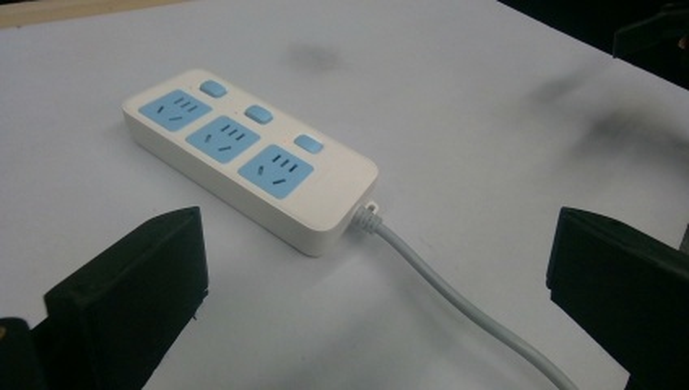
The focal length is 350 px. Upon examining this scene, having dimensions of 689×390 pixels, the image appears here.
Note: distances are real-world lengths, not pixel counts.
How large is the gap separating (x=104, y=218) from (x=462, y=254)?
223 mm

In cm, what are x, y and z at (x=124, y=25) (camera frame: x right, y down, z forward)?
(-21.4, -16.6, 34.0)

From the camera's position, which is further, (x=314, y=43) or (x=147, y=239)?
(x=314, y=43)

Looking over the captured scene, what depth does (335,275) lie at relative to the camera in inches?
8.22

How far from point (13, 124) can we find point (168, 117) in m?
0.114

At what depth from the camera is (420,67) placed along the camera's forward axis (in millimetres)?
383

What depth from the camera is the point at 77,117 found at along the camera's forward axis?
10.02 inches

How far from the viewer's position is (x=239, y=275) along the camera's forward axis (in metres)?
0.199

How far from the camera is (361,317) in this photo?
0.195m

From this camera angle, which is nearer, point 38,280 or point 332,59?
point 38,280

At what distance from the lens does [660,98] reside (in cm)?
43.5

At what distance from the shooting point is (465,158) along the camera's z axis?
0.976ft

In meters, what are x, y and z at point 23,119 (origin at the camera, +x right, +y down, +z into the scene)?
(-0.224, -0.053, 0.245)

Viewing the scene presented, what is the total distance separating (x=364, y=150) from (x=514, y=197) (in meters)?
0.124

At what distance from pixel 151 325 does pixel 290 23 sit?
1.298 feet

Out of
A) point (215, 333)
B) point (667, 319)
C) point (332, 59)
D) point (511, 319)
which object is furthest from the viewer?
point (332, 59)

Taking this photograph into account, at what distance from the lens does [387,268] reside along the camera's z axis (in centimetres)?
21.7
